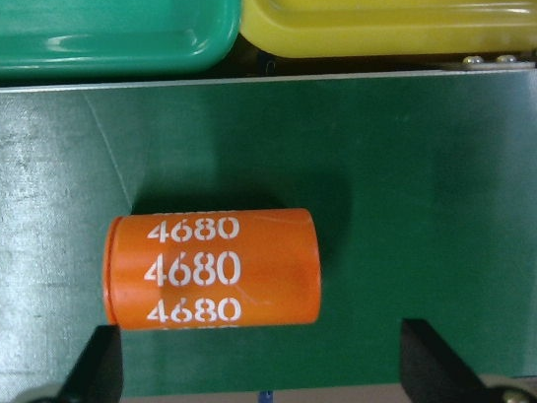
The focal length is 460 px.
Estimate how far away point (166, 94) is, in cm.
19.2
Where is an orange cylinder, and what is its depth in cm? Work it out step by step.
Pixel: (225, 269)
Opposite edges: (104, 273), (319, 265)
Span in pixels = sqrt((319 - 104)^2 + (273 - 265)^2) = 215 px
Physical span ≈ 8.2 cm
Distance = focal length * physical span / span in pixels = 460 * 8.2 / 215 = 17.5 cm
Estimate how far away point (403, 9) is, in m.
0.25
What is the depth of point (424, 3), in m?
0.25
